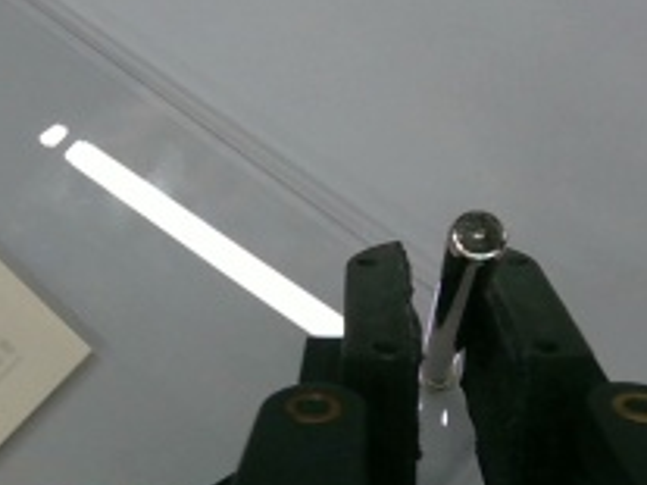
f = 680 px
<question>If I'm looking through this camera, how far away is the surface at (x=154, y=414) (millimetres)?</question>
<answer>I'd estimate 133 mm.</answer>
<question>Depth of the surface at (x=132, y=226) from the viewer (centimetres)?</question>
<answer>Looks like 14.9 cm.</answer>
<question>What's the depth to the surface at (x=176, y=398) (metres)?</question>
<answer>That's 0.133 m.</answer>
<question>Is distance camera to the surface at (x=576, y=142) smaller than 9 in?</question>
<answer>Yes.</answer>
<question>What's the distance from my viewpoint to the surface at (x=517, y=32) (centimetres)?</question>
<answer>It's roughly 15.7 cm from the lens.</answer>
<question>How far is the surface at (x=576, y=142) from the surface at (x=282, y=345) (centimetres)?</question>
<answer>Approximately 7.7 cm.</answer>
